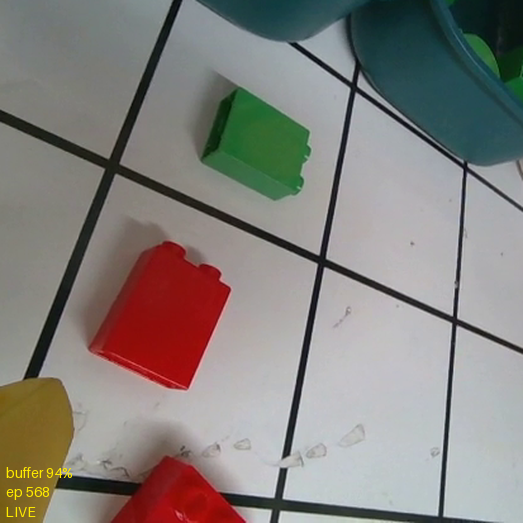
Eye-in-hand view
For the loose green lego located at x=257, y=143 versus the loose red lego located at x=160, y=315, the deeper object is the loose green lego.
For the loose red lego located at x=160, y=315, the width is 0.033 m.
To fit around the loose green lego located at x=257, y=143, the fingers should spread 0.041 m.
